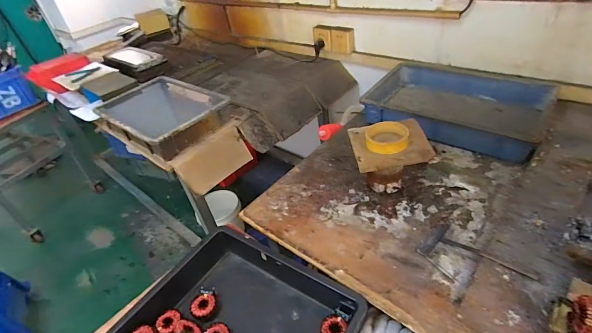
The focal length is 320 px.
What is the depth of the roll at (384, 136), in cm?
69.6
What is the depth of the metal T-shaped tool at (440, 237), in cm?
57.3
